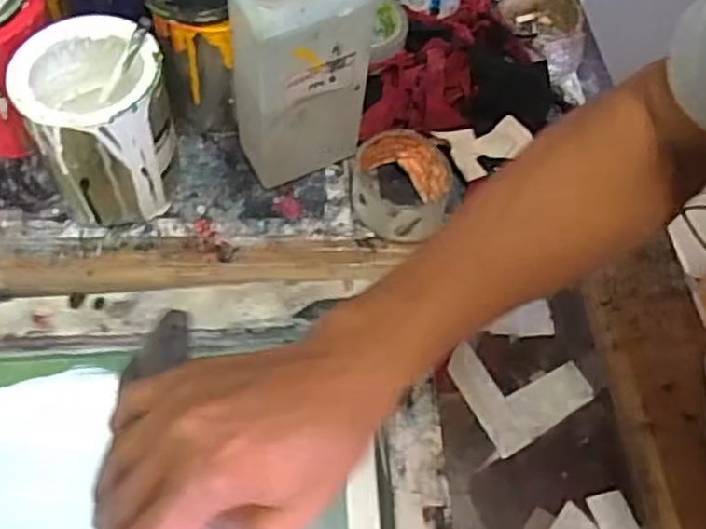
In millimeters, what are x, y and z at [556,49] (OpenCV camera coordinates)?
(197, -213, 681)

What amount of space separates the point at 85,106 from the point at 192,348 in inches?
11.93

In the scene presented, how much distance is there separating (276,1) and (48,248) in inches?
11.33

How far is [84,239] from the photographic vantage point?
58.1cm

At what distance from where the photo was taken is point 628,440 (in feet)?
1.803

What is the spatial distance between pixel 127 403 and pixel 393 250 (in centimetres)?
29.1

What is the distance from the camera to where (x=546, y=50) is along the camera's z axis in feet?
2.224

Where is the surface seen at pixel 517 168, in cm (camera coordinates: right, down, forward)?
(8.6, -5.4, 38.3)

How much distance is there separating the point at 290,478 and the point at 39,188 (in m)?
0.403

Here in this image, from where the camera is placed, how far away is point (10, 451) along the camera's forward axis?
48.9 cm

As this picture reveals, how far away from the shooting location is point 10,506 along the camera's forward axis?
1.571 feet

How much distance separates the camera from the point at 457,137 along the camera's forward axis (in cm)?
64.1

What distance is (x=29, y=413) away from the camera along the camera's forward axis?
49.5cm

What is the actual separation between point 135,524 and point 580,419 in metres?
0.346

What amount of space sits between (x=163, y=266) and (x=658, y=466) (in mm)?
391

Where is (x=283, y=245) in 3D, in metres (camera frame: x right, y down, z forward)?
(-0.061, -0.019, 0.597)

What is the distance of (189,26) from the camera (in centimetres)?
51.5

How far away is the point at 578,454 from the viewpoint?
0.547m
